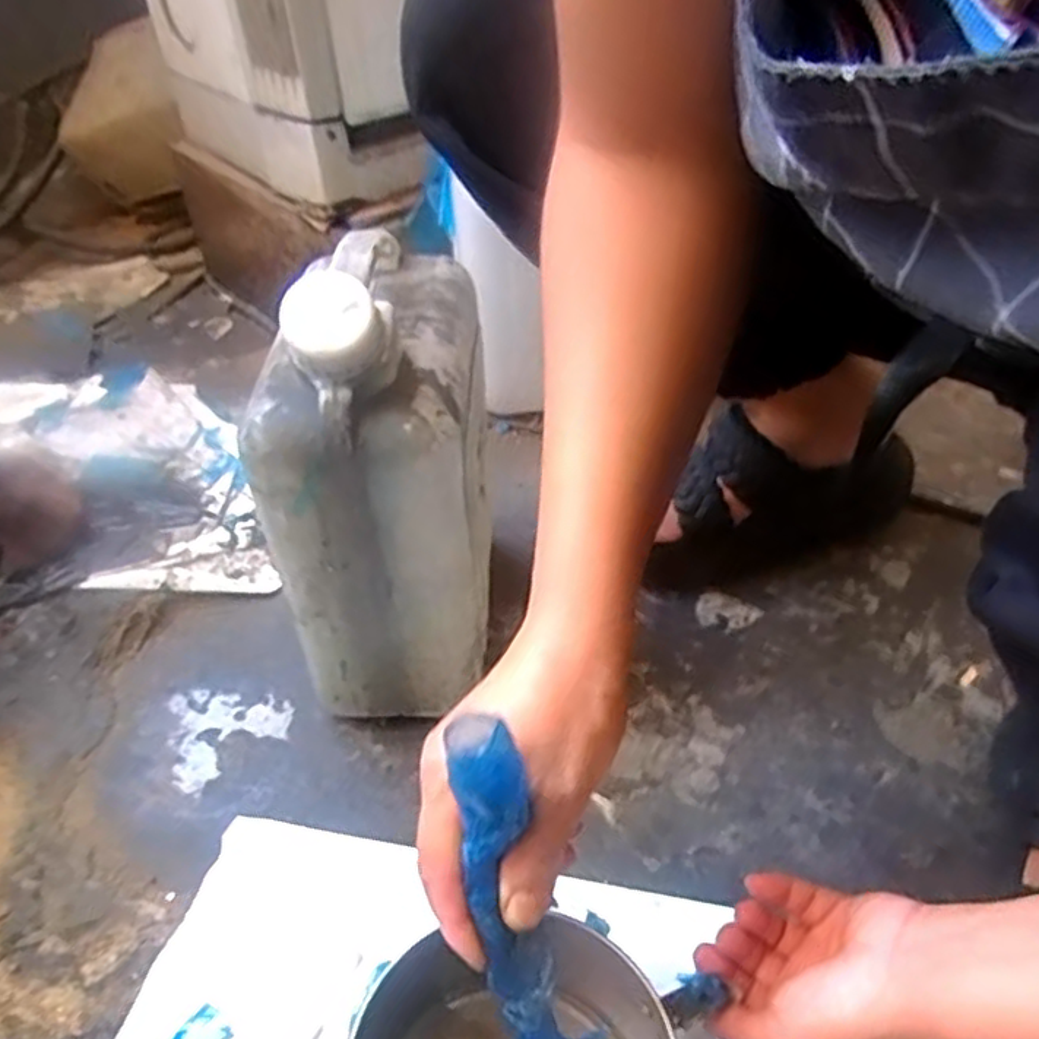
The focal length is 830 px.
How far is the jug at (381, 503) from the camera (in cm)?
50.8
